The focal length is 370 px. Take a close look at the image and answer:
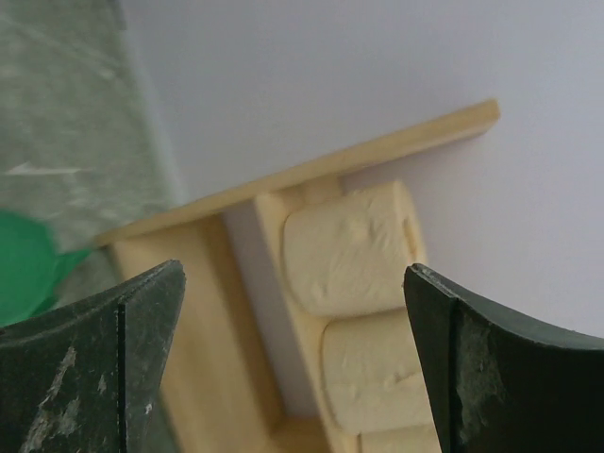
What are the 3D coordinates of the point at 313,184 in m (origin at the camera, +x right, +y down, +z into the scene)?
(0.005, -0.046, 0.436)

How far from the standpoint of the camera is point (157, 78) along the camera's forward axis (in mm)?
614

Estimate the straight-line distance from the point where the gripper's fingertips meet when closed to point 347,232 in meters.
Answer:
0.182

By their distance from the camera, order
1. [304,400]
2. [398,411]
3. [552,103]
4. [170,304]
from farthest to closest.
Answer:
1. [304,400]
2. [552,103]
3. [398,411]
4. [170,304]

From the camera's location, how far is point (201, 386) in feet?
1.607

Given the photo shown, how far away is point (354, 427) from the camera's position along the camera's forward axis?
363 millimetres

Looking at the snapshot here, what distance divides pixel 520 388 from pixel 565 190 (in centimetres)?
43.3

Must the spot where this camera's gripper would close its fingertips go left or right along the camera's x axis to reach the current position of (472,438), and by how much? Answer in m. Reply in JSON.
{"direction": "right", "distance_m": 0.045}

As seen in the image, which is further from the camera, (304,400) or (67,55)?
(304,400)

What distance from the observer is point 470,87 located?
0.437 metres

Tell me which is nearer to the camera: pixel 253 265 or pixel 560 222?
pixel 560 222

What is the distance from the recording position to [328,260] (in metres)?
0.333

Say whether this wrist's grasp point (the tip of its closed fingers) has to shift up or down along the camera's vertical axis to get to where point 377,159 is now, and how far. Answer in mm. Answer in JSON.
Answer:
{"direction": "up", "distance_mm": 70}

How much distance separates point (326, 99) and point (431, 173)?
17.5cm

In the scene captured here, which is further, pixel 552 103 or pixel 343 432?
pixel 552 103

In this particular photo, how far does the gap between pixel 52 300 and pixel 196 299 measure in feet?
0.649

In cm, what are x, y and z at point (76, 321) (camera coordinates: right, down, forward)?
(-5.2, 2.2, 8.2)

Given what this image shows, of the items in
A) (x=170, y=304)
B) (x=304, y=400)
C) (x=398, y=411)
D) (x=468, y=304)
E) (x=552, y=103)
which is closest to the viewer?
(x=468, y=304)

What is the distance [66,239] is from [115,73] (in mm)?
278

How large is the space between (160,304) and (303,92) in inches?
17.98

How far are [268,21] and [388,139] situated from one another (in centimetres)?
34.0

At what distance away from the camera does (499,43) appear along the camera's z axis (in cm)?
41.6

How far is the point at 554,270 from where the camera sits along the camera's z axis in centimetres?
43.9

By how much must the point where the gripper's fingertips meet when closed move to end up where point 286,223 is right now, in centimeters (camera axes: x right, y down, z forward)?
(-1.9, -1.7, 21.2)

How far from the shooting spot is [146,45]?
2.002ft

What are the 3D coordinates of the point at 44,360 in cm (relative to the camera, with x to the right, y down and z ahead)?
(-4.8, 2.5, 6.7)

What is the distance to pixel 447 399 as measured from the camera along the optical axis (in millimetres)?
107
